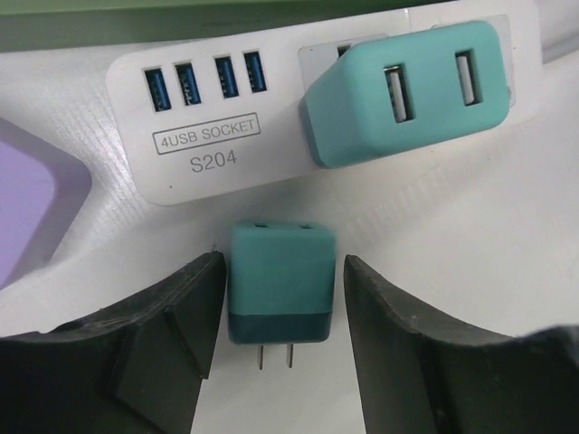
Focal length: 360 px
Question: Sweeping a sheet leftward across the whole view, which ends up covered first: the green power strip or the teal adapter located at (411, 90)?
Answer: the teal adapter

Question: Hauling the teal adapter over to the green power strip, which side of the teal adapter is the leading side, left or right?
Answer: left

